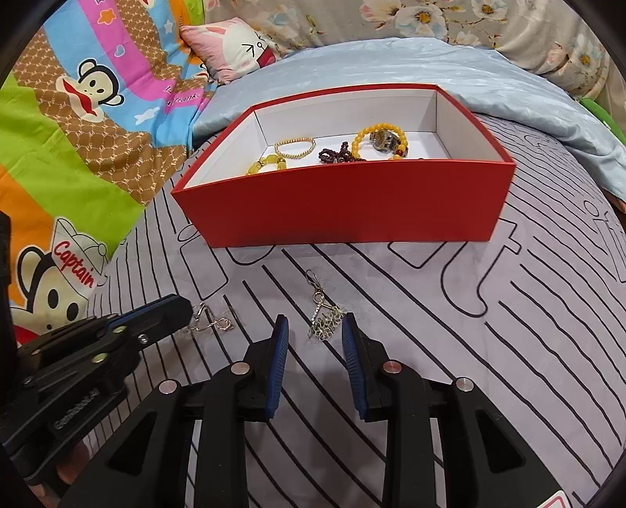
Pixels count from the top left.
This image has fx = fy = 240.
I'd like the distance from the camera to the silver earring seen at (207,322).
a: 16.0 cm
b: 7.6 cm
a: 16.0 cm
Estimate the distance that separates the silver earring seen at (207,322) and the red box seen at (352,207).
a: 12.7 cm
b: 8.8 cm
a: 12.7 cm
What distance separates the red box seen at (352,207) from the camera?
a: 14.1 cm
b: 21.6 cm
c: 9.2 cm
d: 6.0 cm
a: 14.1 cm
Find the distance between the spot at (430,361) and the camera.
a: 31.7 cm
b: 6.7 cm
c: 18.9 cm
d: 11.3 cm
d: 11.3 cm
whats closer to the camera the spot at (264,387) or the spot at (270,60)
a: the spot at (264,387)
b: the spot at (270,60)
a: the spot at (264,387)
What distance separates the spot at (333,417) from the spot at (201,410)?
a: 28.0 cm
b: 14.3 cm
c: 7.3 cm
c: 7.3 cm
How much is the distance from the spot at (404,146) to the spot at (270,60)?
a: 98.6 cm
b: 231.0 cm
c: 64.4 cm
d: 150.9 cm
a: 98.6 cm
